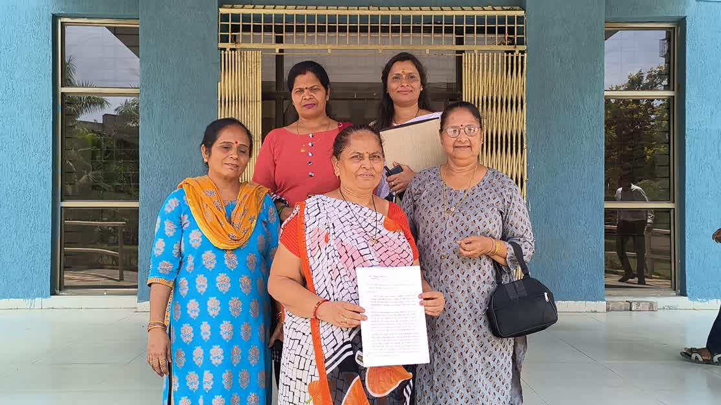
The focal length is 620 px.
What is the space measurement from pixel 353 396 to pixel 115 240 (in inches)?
237

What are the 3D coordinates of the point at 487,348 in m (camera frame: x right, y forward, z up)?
(0.47, 2.30, -0.54)

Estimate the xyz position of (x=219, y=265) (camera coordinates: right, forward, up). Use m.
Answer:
(-0.51, 2.24, -0.23)

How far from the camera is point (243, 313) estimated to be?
89.3 inches

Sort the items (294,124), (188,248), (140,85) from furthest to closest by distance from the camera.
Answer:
(140,85) → (294,124) → (188,248)

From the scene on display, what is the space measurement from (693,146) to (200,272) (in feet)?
21.0

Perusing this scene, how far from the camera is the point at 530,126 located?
6.64m

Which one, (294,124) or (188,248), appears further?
(294,124)

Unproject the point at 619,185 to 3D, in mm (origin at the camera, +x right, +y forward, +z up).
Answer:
(3036, 7298, 202)

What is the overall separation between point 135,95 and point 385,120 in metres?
5.31

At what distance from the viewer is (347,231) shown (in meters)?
2.01

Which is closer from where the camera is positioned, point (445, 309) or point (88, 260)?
point (445, 309)

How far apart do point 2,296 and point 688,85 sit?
792 cm

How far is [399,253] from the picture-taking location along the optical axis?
6.65 feet

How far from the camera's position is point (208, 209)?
2.25 m

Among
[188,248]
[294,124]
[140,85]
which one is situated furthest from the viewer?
[140,85]

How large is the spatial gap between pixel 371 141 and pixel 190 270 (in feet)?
2.64

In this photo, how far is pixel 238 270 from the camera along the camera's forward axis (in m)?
2.26

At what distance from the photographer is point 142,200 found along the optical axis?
6.54 m

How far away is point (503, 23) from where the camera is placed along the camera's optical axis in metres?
6.73

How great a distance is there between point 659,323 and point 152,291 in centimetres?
550

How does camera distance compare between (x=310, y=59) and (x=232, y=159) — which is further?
(x=310, y=59)

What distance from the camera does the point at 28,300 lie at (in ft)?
22.5
